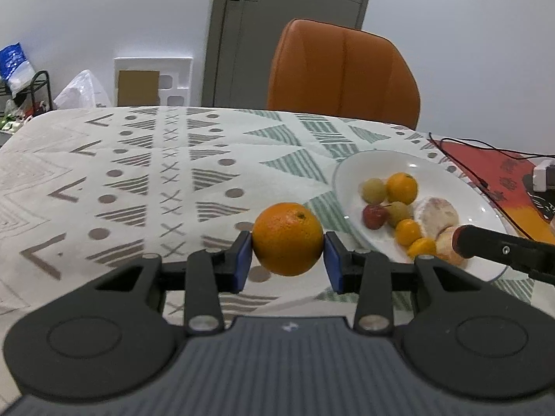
- Seen from the camera, which is farther off, the orange at (288, 239) or the white plate at (430, 181)? Reply in plain English.
- The white plate is the farther one.
- Please check if the orange at (288, 239)'s width goes beyond 5 cm. Write 1 for yes and 0 for no.
- 0
